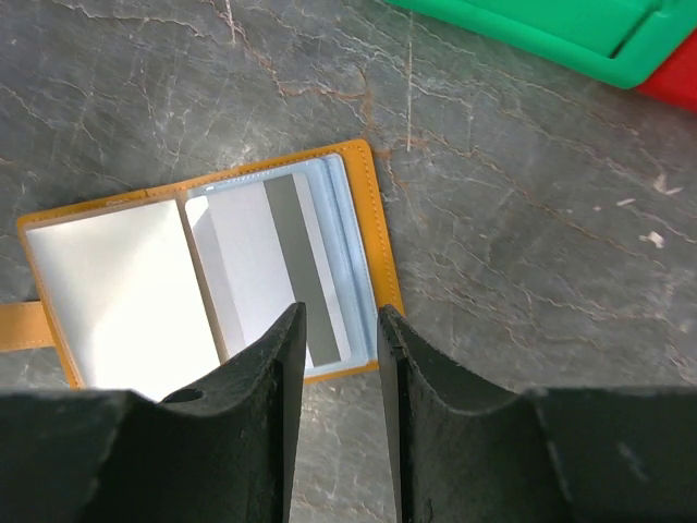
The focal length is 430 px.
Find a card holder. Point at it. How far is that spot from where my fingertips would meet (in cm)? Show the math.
Where the fingertips would meet: pixel (340, 313), depth ≈ 14.9 cm
Card holder: pixel (160, 280), depth ≈ 19.8 cm
Forward = object depth - fingertip depth = 19.8 - 14.9 = 4.9 cm
Right of the fingertips ≈ -8.4 cm
Down from the fingertips ≈ -0.9 cm
Distance = √(forward² + right² + down²) = √(4.9² + (-8.4)² + (-0.9)²) = 9.8 cm
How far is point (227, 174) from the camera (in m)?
0.193
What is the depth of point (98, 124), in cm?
19.0
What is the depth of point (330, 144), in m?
0.191
